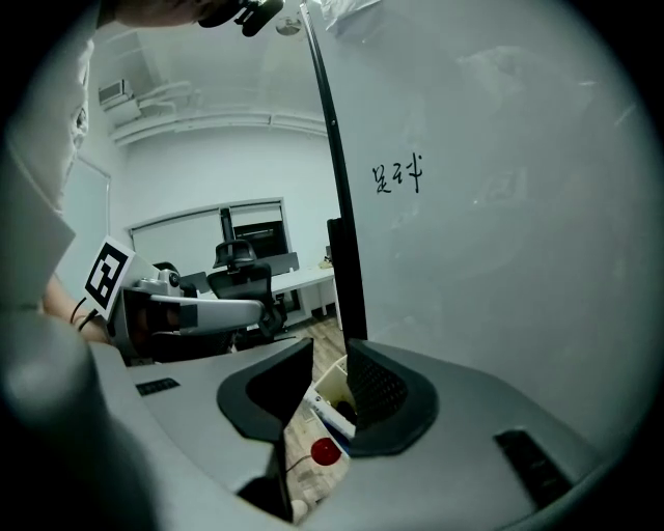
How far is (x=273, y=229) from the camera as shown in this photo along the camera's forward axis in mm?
2165

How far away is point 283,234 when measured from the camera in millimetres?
2229

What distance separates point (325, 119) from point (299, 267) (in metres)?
2.086

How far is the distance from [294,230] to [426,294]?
7.239 feet

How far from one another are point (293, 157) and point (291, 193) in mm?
581

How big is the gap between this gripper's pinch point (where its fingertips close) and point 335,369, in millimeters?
98

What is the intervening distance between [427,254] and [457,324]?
6.0cm

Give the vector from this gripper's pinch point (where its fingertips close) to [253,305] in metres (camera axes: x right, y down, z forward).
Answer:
(-0.067, -0.013, 0.031)

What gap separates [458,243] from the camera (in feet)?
0.292

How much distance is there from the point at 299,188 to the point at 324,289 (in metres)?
1.541

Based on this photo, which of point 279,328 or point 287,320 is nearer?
point 279,328

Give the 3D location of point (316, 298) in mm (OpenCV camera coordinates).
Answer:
(-213, 506, 2265)

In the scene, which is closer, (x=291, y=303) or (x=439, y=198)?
(x=439, y=198)

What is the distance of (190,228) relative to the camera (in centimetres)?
157.7

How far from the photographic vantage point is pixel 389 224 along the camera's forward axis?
0.133 metres

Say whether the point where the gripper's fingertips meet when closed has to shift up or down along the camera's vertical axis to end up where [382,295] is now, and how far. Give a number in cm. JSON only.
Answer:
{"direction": "up", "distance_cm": 2.0}

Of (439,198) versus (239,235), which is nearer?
(439,198)

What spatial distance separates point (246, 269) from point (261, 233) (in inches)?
45.90

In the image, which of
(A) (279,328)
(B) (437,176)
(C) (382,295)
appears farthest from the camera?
(A) (279,328)

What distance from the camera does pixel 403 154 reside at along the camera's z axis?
0.337ft

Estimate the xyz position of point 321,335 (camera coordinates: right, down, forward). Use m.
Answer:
(-0.125, 0.867, 1.792)

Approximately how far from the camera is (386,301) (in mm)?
157

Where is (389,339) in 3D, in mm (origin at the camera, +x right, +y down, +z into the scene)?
(67, 87, 164)

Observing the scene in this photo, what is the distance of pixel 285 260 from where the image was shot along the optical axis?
1.998 meters

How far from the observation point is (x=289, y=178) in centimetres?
206.5

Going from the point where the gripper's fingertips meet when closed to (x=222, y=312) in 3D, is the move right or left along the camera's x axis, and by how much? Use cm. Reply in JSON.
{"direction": "left", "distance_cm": 9.0}

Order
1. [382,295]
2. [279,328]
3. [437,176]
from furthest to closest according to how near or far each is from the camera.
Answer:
[279,328], [382,295], [437,176]
